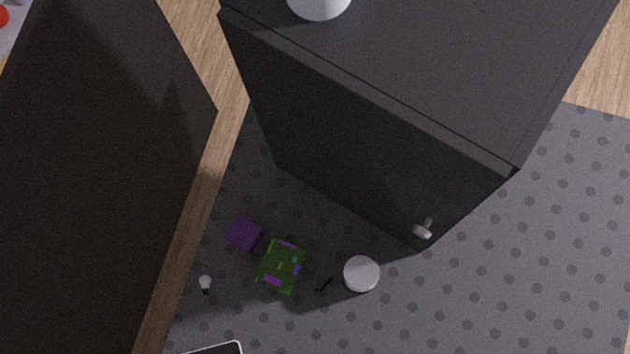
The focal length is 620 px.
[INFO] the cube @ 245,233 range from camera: 45.5 inches
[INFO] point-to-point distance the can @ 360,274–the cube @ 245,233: 9.2 inches
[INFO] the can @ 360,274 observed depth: 41.8 inches
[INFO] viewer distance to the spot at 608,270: 46.0 inches
